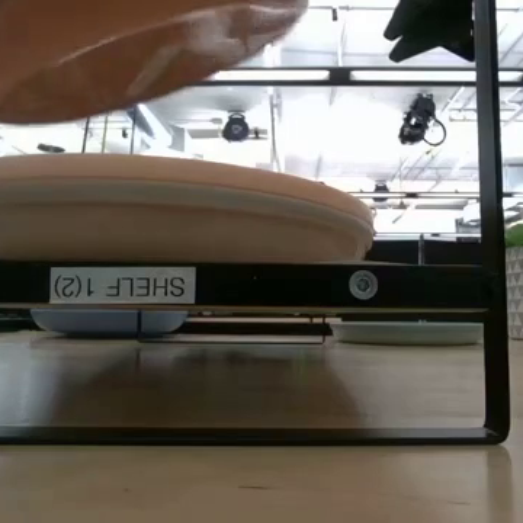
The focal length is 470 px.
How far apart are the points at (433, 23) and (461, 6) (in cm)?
3.1
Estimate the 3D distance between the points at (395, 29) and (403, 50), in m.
0.03
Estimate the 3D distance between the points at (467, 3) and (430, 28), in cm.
4.4
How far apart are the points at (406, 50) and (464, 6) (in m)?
0.07
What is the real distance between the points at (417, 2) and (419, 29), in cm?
4.4
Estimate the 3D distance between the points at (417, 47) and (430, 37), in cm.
1.6
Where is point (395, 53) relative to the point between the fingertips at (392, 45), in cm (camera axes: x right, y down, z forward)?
0.6, 0.1, 1.3
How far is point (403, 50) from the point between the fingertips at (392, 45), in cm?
1.6
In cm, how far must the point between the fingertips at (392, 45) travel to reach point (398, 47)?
1.7
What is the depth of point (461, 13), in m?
0.44
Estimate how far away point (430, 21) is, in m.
0.44
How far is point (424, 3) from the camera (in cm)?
39.8
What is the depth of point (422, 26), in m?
0.44
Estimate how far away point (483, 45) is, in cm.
47.4
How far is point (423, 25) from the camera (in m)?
0.45
